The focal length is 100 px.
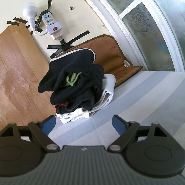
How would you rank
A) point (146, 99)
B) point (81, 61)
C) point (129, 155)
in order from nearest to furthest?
point (129, 155) < point (146, 99) < point (81, 61)

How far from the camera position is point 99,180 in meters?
0.03

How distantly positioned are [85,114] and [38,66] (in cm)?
32.4

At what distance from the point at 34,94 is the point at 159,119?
501 mm

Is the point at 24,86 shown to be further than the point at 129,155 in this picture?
Yes

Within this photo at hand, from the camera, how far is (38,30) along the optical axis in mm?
393

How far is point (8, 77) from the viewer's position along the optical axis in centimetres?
40.6

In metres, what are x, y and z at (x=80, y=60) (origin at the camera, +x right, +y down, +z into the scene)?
(-0.034, -0.093, 0.295)

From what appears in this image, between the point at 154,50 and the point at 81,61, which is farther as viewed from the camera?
the point at 154,50

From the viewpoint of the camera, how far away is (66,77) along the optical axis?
29.5cm

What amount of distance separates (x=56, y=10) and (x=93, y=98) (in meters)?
0.49

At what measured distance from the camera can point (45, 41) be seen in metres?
0.42

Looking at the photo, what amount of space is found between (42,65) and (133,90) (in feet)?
1.29

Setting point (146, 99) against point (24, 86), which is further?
point (24, 86)

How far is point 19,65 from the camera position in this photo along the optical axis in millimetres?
409

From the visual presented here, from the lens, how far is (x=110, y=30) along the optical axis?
45.2 cm

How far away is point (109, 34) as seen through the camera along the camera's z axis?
460 mm

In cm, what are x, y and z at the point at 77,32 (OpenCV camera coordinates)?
(-6.4, -28.4, 43.7)

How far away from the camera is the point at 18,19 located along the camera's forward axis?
0.36m

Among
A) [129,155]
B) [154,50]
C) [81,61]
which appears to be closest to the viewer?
[129,155]

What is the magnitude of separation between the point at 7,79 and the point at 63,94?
14.85 inches

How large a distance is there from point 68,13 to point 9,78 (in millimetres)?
443

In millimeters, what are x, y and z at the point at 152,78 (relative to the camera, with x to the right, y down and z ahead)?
(183, -42, 281)
